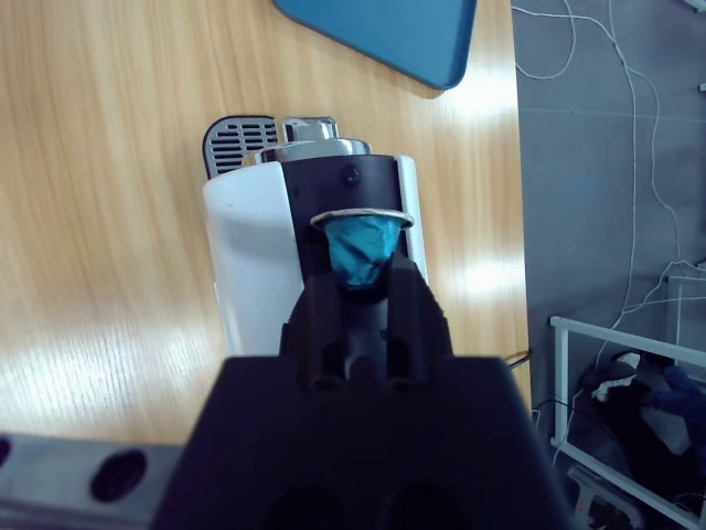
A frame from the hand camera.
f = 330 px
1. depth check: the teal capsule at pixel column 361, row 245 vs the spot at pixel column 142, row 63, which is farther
spot at pixel column 142, row 63
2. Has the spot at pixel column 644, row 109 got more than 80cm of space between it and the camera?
yes
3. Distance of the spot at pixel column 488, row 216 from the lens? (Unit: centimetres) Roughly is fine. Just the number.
45
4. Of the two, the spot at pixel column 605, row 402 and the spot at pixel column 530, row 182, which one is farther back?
spot at pixel column 605, row 402
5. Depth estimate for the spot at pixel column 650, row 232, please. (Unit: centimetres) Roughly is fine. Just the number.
204
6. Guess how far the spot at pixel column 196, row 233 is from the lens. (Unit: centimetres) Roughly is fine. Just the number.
30
